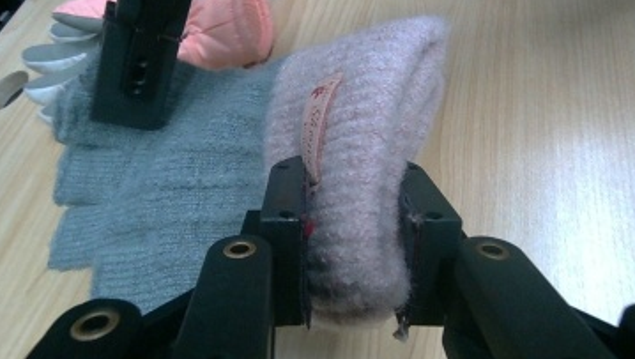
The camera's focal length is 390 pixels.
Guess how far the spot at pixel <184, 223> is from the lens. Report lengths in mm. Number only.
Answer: 104
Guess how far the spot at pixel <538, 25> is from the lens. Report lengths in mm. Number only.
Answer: 229
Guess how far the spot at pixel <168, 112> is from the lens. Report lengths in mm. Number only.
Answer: 147
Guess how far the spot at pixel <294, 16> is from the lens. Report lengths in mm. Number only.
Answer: 293
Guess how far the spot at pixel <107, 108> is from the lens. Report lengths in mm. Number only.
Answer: 137
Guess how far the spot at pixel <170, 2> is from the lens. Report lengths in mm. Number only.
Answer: 108
